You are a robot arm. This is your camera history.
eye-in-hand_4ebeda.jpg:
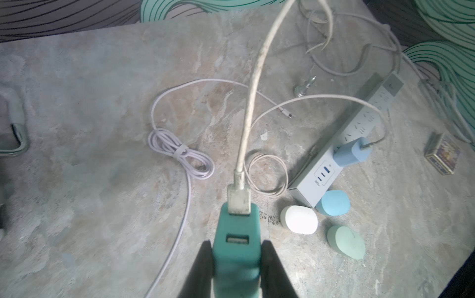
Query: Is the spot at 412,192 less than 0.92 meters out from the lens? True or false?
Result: True
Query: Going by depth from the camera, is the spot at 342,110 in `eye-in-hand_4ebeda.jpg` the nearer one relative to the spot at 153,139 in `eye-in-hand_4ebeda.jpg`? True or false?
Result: False
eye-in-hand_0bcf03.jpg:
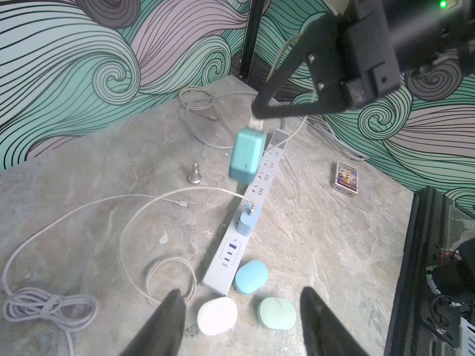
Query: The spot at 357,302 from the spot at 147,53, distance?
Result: 0.684 meters
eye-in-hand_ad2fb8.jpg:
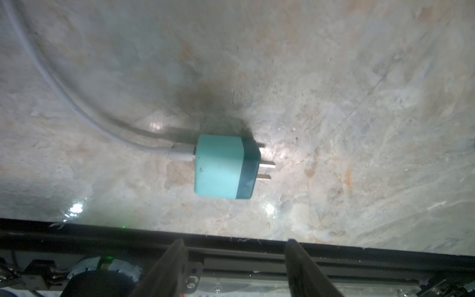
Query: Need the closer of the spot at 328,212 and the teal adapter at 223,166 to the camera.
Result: The teal adapter at 223,166
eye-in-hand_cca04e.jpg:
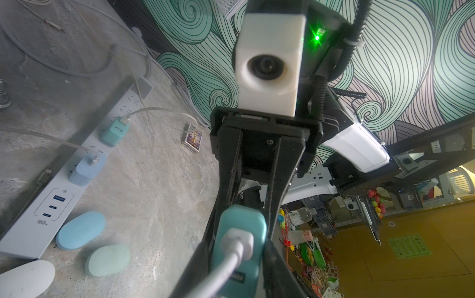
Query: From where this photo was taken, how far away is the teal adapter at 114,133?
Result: 0.306 meters
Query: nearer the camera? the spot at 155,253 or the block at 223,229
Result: The block at 223,229
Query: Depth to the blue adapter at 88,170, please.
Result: 0.252 meters
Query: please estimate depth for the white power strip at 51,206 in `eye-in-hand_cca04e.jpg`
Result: 0.237 meters
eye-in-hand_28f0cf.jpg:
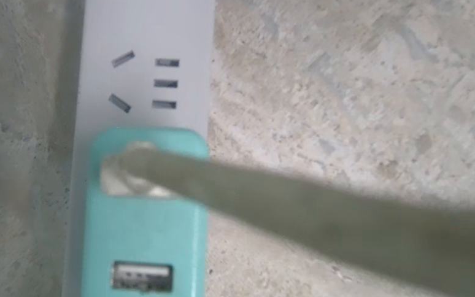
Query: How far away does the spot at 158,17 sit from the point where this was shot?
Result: 0.112 meters
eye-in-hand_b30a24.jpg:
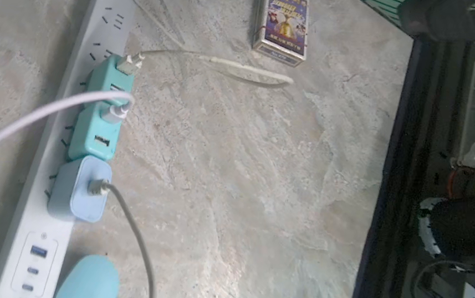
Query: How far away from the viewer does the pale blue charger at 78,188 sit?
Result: 0.248 meters
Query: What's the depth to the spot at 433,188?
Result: 0.537 meters
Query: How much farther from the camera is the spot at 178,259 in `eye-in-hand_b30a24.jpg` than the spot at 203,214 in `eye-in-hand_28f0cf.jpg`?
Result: 0.279 meters
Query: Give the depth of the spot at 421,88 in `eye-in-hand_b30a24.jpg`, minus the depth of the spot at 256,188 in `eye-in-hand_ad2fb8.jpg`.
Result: 0.427 meters
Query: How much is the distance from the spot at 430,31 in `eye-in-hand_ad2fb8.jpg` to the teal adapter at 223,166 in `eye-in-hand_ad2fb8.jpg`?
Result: 0.168 meters
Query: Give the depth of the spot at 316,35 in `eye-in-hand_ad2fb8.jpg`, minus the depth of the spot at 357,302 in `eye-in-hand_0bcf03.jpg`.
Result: -0.249 meters
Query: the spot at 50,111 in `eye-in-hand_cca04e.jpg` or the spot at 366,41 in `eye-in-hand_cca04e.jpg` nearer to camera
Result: The spot at 50,111 in `eye-in-hand_cca04e.jpg`
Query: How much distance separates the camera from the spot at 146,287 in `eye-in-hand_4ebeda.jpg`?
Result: 0.230 meters
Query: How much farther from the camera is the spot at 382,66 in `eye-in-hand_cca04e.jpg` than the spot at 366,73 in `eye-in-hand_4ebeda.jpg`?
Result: 0.109 meters
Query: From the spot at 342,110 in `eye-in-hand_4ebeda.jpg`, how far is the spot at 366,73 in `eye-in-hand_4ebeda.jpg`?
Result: 0.162 meters
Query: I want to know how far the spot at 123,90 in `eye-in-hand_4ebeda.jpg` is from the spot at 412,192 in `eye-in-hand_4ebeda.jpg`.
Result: 0.630 meters
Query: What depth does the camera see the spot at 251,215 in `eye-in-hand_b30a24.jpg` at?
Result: 0.409 meters
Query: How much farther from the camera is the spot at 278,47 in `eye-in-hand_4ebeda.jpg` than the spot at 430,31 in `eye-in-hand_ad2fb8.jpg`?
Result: 0.293 meters
